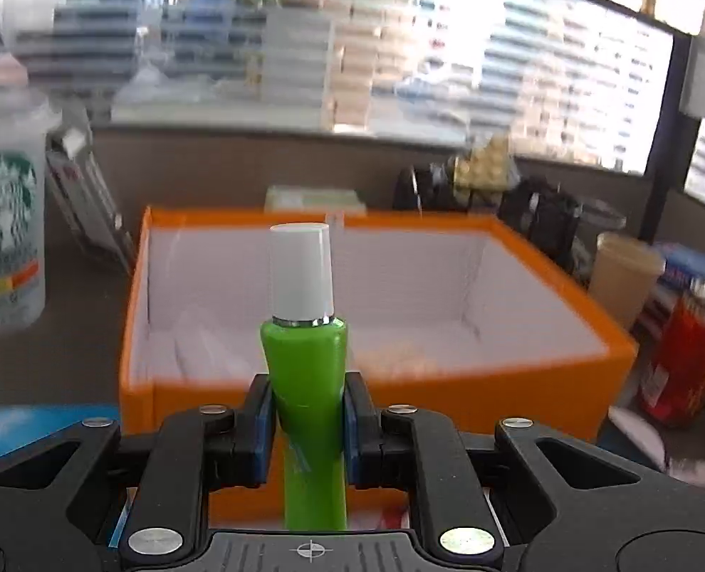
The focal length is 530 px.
What is the depth value of point (x=260, y=442)? Measure in mm. Leave out the unit. 95
depth from camera for the green tube
Measure in mm. Leave out the unit. 115
